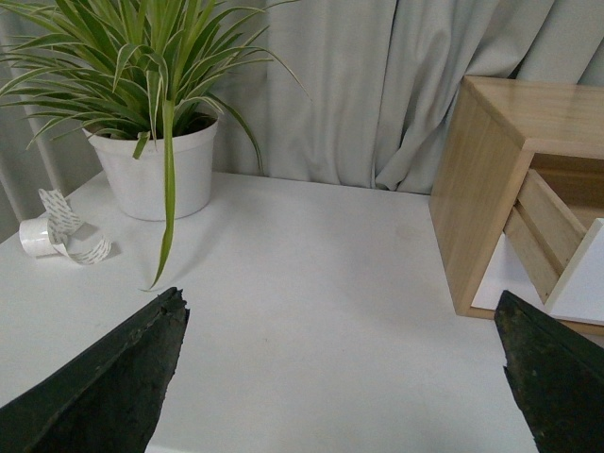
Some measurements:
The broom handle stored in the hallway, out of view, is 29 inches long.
By how much does the camera's distance to the pot located at column 156, row 174 exceed its distance to the spot at column 512, row 241? (Unit: mm) Return JSON. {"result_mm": 145}
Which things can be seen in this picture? Potted plant, white coiled item, wooden drawer unit, curtain, white tabletop, gripper fingers
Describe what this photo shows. Two dark gripper fingers reach over a white tabletop holding a leafy potted plant, a white coiled item and a small wooden drawer unit, with a pale curtain behind.
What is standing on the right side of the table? A small wooden drawer unit
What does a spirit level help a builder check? It helps check whether a surface is perfectly horizontal or vertical.
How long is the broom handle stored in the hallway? The broom handle is 29 inches long.
